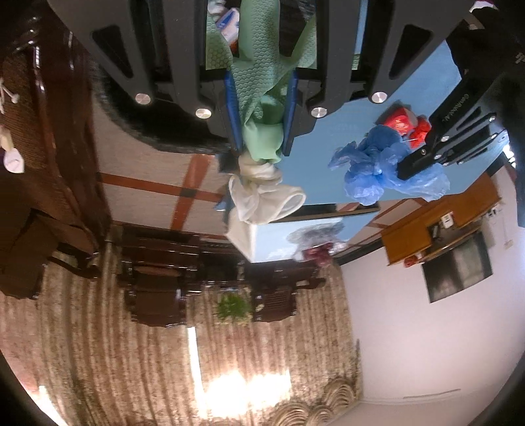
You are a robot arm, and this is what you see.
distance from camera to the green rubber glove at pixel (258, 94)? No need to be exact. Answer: 0.1 meters.
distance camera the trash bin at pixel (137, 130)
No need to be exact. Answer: 0.3 meters.
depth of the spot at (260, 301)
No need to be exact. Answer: 2.5 meters.
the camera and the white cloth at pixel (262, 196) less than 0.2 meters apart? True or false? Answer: True.
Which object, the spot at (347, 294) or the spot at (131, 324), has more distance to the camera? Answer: The spot at (347, 294).
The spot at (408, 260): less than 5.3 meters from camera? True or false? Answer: True.
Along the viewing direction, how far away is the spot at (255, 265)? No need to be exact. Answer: 2.5 meters.
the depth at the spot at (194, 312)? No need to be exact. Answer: 2.2 meters.
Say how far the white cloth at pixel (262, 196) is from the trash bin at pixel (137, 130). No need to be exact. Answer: 0.3 meters.
